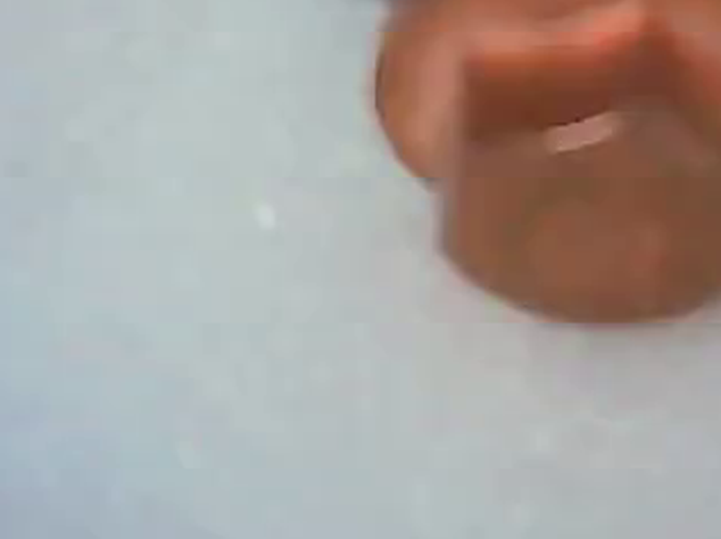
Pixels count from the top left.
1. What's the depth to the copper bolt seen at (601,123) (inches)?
approx. 2.9 in
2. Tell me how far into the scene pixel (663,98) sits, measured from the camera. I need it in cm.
approx. 7.4 cm
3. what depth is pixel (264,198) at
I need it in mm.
approx. 113 mm
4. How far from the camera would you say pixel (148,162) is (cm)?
approx. 11.0 cm
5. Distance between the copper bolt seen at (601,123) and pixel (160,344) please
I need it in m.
approx. 0.065 m
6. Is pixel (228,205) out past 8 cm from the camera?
yep
